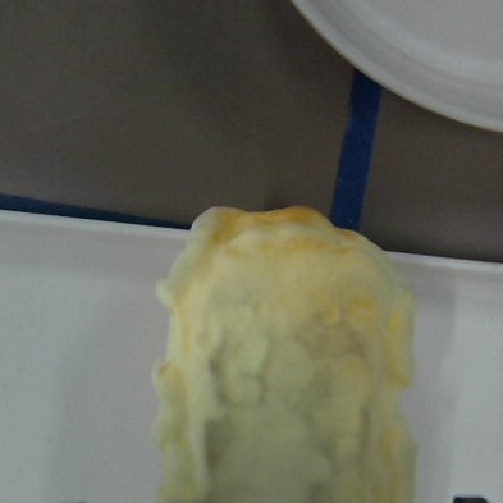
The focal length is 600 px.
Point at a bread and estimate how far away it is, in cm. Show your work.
Position in the image: (279, 414)
Edge pixels: (159, 405), (401, 405)
Span in pixels = 401 − 159 = 242 px
Real span ≈ 6.2 cm
Depth = focal length × real span / span in pixels = 600 × 6.2 / 242 = 15.4 cm
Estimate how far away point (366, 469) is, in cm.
15.0
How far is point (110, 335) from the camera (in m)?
0.19
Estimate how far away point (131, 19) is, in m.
0.19
